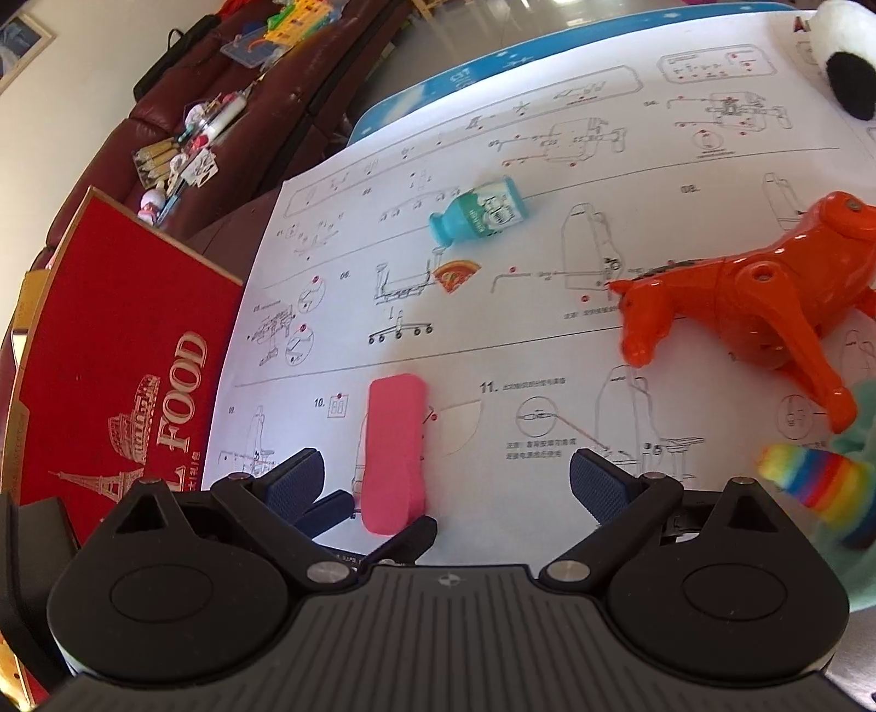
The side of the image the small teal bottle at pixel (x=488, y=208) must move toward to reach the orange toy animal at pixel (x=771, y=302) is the right.
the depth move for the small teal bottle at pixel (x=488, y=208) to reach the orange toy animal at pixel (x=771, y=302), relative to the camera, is closer
